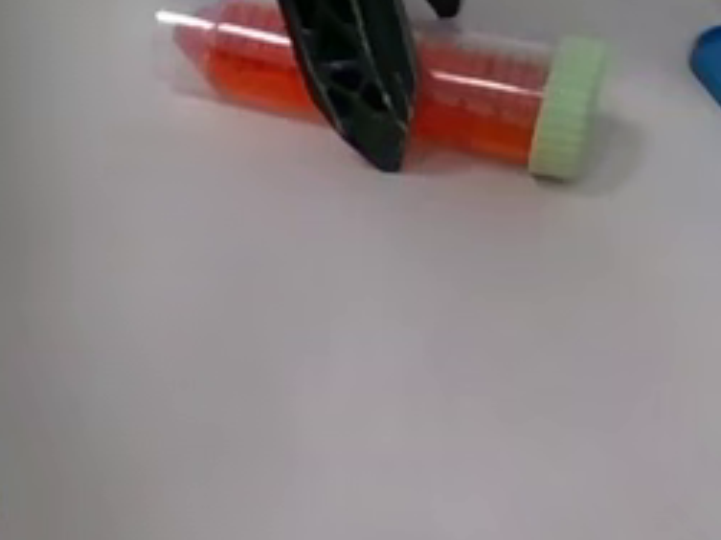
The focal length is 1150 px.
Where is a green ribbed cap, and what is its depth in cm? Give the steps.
Position in the image: (567, 107)
Endpoints: (552, 179), (586, 37)
Apparent size = sqrt((586 - 552)**2 + (179 - 37)**2) = 146 px
Real size ~ 3.7 cm
Distance = focal length * real size / apparent size = 1150 * 3.7 / 146 = 29.1 cm
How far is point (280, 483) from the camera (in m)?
0.22
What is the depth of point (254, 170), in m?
0.28
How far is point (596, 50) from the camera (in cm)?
28.4
